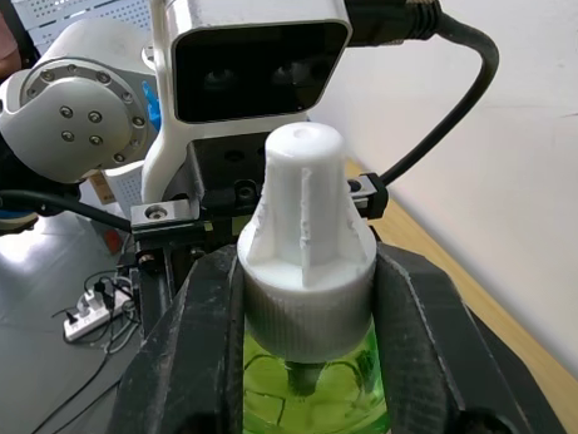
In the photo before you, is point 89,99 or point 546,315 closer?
point 89,99

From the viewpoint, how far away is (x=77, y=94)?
0.680 feet

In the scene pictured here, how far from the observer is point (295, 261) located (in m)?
0.086

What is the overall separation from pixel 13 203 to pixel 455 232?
16.03 inches

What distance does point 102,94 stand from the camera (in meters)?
0.209

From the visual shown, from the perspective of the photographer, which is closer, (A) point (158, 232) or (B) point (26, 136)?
(A) point (158, 232)

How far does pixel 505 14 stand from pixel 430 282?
0.299 m

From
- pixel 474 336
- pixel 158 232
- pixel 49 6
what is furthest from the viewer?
pixel 49 6

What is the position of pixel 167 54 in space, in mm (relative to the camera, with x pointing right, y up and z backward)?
(-29, 38, -113)

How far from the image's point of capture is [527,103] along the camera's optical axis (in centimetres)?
32.6

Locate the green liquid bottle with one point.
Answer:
(314, 404)

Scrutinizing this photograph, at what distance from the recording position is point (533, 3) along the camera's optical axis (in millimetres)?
289

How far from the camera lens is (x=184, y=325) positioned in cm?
7.0

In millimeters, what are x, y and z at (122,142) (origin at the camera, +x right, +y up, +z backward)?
(-78, 35, -225)

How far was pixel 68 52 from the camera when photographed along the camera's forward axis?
0.207 metres

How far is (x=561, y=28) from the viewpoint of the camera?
27.7 centimetres

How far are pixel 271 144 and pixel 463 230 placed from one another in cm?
43.7

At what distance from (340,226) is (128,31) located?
0.185 m
